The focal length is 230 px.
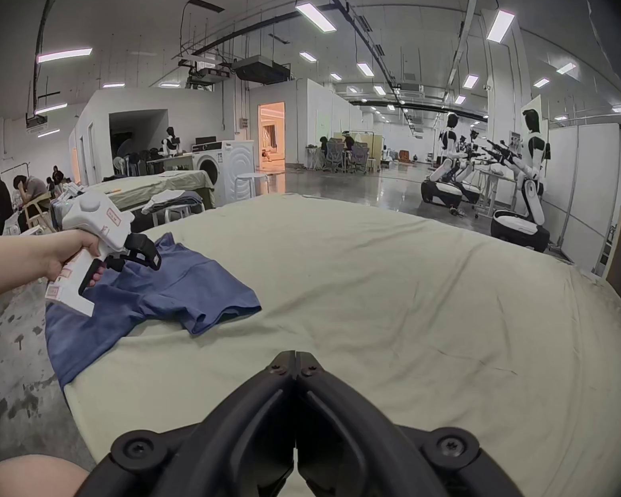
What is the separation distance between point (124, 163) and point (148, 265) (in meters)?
6.718

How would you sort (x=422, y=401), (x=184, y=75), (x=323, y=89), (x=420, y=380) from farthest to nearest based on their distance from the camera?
(x=323, y=89), (x=184, y=75), (x=420, y=380), (x=422, y=401)

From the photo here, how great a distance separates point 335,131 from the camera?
8.000m

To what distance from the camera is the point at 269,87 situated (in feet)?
21.919

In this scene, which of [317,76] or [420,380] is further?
[317,76]

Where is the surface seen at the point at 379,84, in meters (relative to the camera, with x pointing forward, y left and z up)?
(6.714, -2.618, 5.956)

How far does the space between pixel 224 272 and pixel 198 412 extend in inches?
11.70

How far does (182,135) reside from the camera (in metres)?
5.865

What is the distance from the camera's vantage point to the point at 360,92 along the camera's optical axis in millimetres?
7099

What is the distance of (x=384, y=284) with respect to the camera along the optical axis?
1.425 ft

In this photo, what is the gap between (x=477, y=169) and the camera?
3501mm

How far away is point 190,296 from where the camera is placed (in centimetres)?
35.5

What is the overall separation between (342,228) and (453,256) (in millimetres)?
360

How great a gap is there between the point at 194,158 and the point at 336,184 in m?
3.232

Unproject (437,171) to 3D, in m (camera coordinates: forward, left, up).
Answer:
(3.344, -2.152, 1.298)

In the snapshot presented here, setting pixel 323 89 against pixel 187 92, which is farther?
pixel 323 89

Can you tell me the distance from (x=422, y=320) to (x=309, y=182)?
507.5cm

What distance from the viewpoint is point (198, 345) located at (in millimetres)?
267

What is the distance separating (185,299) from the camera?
344 millimetres

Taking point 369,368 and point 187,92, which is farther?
point 187,92

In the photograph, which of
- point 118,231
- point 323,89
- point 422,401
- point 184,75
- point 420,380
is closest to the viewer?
point 422,401

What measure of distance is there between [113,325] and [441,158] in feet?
14.091

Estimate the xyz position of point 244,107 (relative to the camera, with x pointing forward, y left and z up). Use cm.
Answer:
(704.1, 227.9, 514.1)
